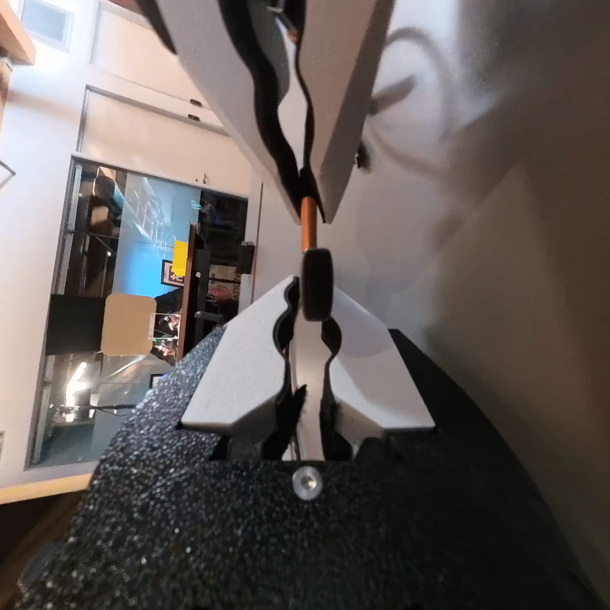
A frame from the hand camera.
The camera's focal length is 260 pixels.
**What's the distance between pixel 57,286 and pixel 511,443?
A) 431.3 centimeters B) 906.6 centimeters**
A

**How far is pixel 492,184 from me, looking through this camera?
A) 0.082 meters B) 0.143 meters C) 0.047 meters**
A

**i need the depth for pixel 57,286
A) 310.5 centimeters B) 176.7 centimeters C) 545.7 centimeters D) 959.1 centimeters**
A

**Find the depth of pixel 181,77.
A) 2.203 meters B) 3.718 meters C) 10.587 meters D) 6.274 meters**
B

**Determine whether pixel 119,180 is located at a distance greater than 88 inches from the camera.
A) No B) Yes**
B

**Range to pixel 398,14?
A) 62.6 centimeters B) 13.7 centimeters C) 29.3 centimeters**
B

